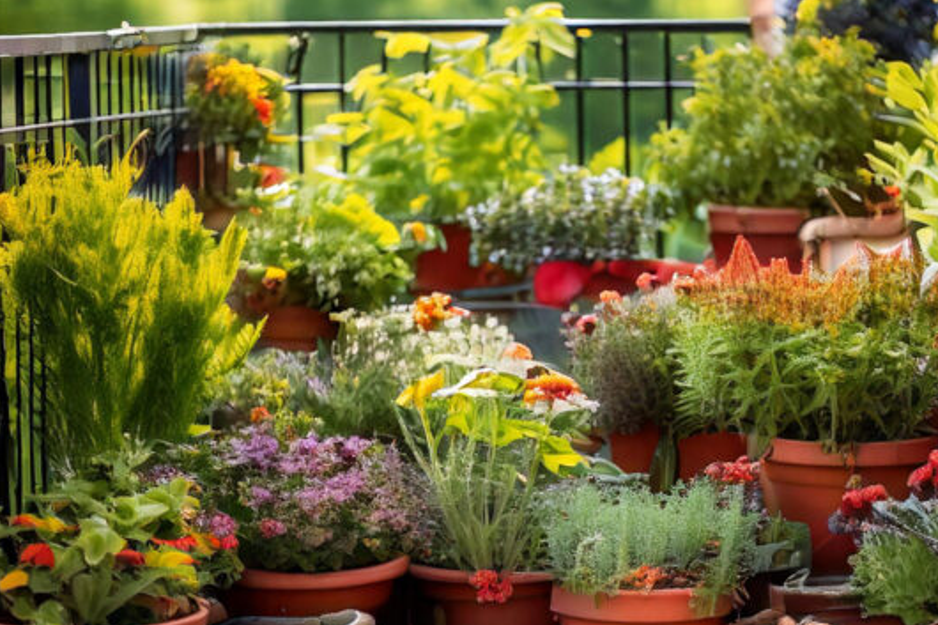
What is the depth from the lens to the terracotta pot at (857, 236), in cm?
483.2
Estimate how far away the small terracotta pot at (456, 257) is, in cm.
569.1
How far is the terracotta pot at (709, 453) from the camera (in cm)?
407.4
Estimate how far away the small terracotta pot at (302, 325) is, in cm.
497.7
